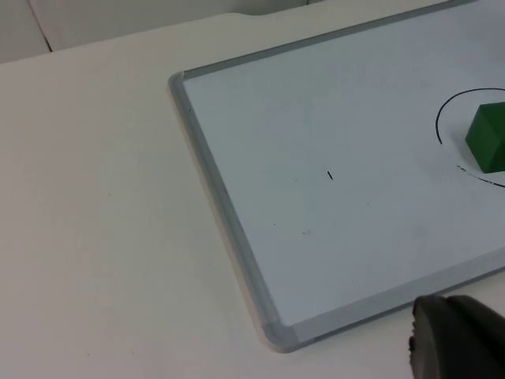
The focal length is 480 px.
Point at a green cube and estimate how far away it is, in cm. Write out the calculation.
Pixel: (486, 133)
Endpoints: (485, 104), (485, 172)
Span in pixels = 172 − 104 = 68 px
Physical span ≈ 6.8 cm
Depth = focal length × physical span ÷ span in pixels = 480 × 6.8 ÷ 68 = 48.0 cm
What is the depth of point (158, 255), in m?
0.462
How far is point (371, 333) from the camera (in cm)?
40.0
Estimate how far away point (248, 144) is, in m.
0.549
